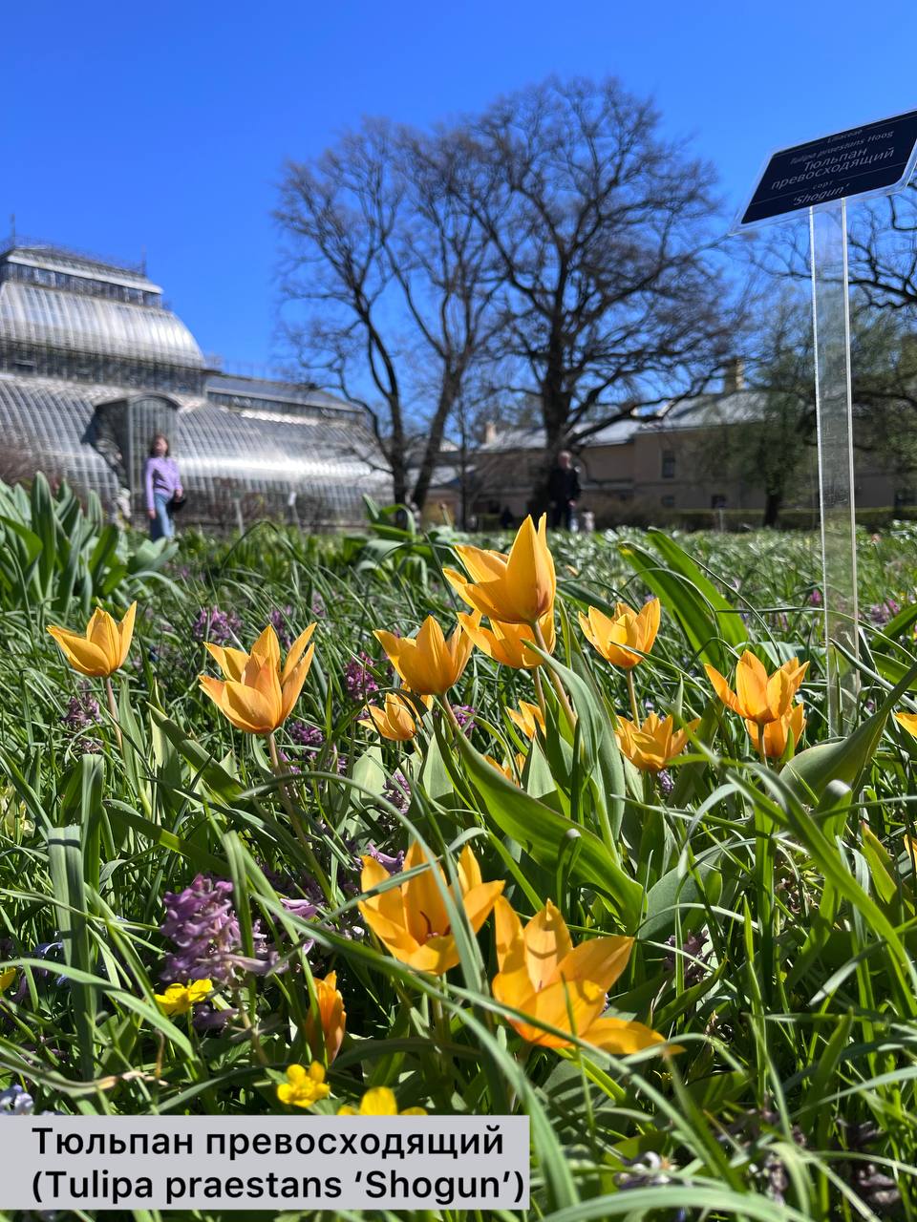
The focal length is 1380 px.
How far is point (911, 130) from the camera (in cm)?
83.8
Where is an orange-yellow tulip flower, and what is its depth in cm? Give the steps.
Location: (563, 981)
Edges: (494, 913), (638, 1051)
Size in the image = √((638 − 494)² + (1051 − 913)²) = 199 px
True size ≈ 7.0 cm
Distance from the camera = focal length × true size / size in the image = 1380 × 7.0 / 199 = 48.5 cm
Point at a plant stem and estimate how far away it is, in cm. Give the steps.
Location: (555, 677)
Edges: (535, 621), (572, 727)
Size in the image = √((572 − 535)² + (727 − 621)²) = 112 px
True size ≈ 5.5 cm
Distance from the camera = focal length × true size / size in the image = 1380 × 5.5 / 112 = 67.8 cm
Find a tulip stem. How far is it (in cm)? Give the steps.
Location: (298, 824)
Edges: (267, 734), (330, 904)
Size in the image = √((330 − 267)² + (904 − 734)²) = 181 px
True size ≈ 7.9 cm
Distance from the camera = focal length × true size / size in the image = 1380 × 7.9 / 181 = 60.2 cm
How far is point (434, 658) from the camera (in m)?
0.642
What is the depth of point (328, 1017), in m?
0.543
